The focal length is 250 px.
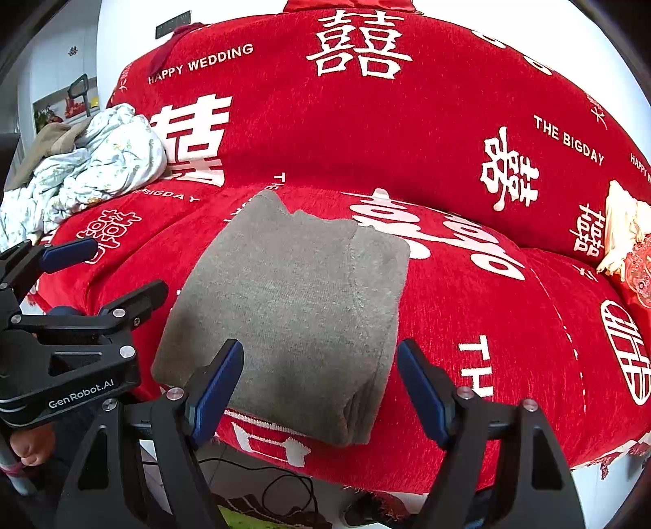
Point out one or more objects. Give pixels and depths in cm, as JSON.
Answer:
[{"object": "red sofa cover", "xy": [488, 305], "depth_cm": 27.0}]

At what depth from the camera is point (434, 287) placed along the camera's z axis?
29.1 centimetres

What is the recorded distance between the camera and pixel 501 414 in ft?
0.202

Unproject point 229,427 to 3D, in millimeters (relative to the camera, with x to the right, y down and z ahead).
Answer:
(-96, 159, 221)

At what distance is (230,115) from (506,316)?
0.761 metres

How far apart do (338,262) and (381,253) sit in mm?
52

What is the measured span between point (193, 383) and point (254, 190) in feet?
1.766

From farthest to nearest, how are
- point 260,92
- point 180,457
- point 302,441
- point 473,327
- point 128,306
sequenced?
point 260,92 → point 473,327 → point 302,441 → point 128,306 → point 180,457

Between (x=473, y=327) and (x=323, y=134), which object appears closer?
(x=473, y=327)

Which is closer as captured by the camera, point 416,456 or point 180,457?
point 180,457

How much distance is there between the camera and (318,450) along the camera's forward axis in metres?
0.197

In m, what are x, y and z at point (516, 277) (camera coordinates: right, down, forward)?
(0.332, -0.001, 0.327)

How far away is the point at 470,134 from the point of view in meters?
0.417

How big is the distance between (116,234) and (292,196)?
0.391 metres

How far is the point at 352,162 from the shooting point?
51.2cm

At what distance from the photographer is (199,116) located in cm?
56.5

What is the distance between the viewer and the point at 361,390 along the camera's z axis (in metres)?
0.181

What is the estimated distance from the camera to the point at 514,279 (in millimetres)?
322
